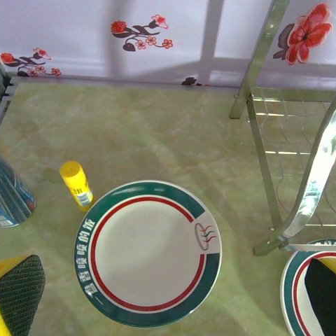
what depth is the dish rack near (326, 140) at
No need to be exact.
24cm
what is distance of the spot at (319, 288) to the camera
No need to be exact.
9cm
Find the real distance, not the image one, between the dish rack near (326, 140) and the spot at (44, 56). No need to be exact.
53cm
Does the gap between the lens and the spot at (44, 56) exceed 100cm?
no
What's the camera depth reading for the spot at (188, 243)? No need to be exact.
40cm
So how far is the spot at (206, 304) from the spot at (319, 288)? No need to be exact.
31cm
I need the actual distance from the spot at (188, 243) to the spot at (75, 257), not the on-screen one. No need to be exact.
15cm
